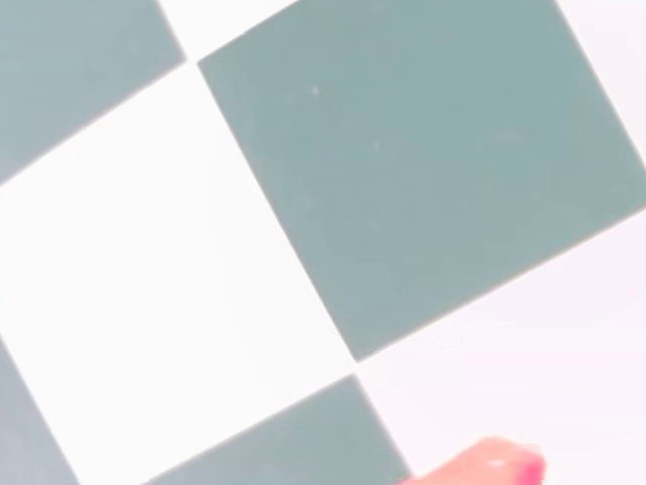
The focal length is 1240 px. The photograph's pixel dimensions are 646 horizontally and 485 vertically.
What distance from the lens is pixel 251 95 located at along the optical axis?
0.428 ft

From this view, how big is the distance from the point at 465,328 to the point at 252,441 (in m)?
0.027

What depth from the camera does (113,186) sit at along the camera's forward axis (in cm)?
13.5

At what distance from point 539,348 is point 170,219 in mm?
42

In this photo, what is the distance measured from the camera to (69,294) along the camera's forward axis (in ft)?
0.452

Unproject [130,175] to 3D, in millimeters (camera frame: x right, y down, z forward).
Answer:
(-22, -7, 135)

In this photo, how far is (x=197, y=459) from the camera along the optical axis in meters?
0.136

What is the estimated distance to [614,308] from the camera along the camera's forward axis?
12.4cm

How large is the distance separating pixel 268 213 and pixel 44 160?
28 millimetres

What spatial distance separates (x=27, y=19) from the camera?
0.136m

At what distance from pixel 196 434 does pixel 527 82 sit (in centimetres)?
5.3

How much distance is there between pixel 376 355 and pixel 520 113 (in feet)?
0.098

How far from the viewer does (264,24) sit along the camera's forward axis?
129 mm

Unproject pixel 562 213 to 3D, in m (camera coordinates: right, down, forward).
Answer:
(0.024, -0.003, 0.124)

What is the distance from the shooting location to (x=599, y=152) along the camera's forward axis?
123mm

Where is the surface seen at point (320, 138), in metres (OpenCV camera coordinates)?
(0.000, -0.011, 0.129)

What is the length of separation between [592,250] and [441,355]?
19 mm

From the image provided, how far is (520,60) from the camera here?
124 mm
